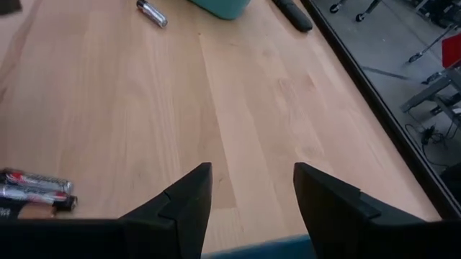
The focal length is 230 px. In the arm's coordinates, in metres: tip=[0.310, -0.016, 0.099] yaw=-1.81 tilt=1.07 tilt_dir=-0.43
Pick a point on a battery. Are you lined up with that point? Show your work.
Battery: at (13, 176)
Going straight down, the gripper lands at: (200, 233)
Error right in the picture: about -0.135 m
Error up in the picture: about 0.019 m
Picture right, in the arm's axes = (cos(yaw), sin(yaw)) = (cos(-1.81), sin(-1.81)) = (-0.237, -0.972)
Picture up, in the arm's axes = (-sin(yaw), cos(yaw)) = (0.972, -0.237)
Move = error right * picture right + error up * picture up = -0.135 * (-0.237, -0.972) + 0.019 * (0.972, -0.237) = (0.050, 0.127) m
Target = tip + move = (0.310, -0.016) + (0.050, 0.127) = (0.360, 0.111) m
Distance to move = sqrt(0.050^2 + 0.127^2) = 0.136 m
Lined up (within 0.02 m)? 0.136 >= 0.02, so no
